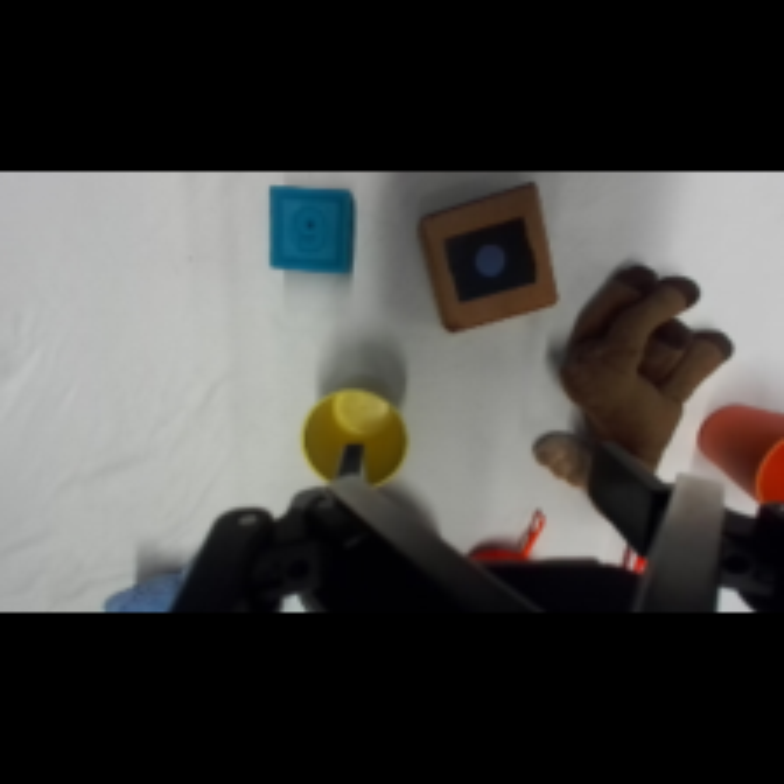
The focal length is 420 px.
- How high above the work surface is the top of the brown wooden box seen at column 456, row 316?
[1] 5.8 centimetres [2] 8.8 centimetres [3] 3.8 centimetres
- [3]
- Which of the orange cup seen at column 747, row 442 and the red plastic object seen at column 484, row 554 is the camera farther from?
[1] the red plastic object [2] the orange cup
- [1]
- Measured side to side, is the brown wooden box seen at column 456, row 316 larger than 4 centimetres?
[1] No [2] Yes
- [2]
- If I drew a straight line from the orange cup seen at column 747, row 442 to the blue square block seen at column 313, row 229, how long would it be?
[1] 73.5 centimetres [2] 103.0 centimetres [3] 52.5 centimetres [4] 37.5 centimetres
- [4]
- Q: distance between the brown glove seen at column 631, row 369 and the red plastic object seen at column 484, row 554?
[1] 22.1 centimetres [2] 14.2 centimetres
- [1]
